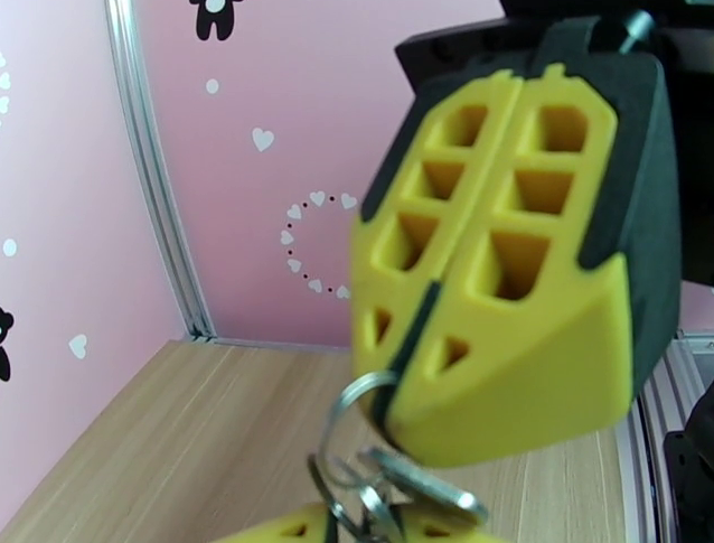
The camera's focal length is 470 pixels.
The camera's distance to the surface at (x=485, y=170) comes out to seven centimetres.
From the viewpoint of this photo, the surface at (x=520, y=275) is seven centimetres away.
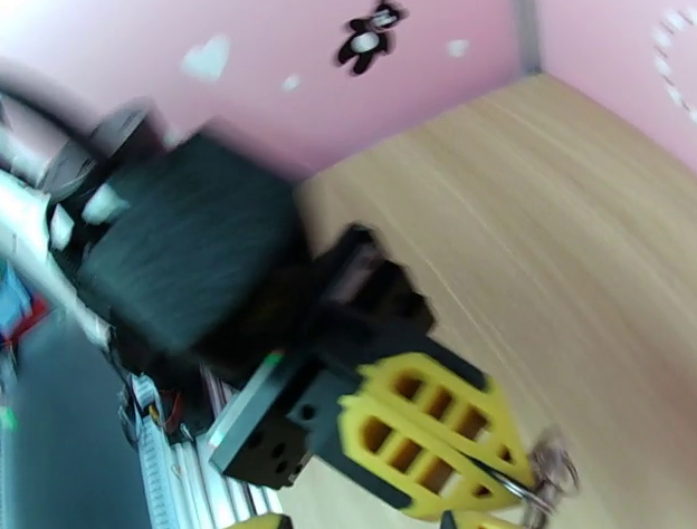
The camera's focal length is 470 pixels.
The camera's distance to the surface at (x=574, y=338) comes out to forty-five centimetres.
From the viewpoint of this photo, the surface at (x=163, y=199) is nine centimetres away.
